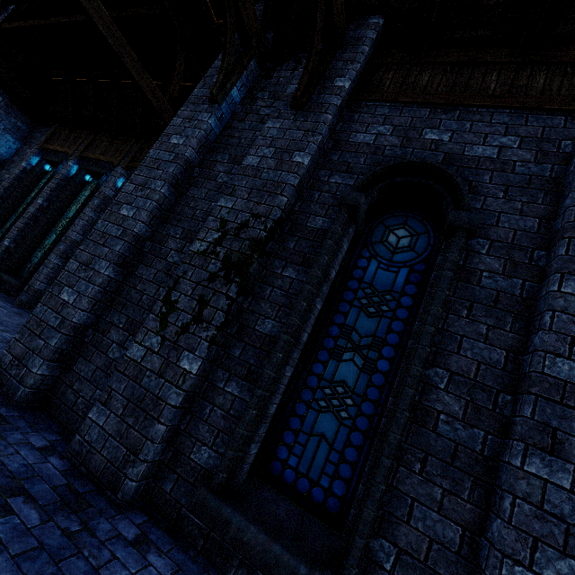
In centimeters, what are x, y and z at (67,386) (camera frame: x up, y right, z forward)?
(-132, -291, 381)

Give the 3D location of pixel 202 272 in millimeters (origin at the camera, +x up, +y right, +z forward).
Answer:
(185, -1060, 3588)

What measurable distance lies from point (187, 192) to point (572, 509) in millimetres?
5432

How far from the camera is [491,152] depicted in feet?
11.5

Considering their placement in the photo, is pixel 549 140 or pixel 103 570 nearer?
pixel 103 570

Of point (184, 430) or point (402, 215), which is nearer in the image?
point (184, 430)

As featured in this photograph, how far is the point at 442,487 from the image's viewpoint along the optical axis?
2396 millimetres

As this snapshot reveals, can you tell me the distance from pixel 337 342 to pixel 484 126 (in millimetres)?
3333

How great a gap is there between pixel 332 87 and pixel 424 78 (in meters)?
1.35

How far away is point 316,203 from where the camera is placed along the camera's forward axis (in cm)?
389

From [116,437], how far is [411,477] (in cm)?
292

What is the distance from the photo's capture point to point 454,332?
2.83 m

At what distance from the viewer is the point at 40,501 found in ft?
7.83

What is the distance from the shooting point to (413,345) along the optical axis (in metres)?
2.73

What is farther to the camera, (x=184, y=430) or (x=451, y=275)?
(x=184, y=430)

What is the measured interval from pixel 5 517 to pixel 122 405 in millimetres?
1147

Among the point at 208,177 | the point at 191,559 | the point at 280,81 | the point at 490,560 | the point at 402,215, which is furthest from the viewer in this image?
the point at 280,81

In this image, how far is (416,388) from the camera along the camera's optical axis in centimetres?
252

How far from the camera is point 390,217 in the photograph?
4016mm

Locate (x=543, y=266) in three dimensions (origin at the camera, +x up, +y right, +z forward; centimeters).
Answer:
(21, 253, 285)

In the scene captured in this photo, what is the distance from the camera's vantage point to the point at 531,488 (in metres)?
2.04

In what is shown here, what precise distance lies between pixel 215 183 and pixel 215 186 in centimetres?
6

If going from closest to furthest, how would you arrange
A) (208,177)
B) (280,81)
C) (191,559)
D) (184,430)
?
(191,559) → (184,430) → (208,177) → (280,81)
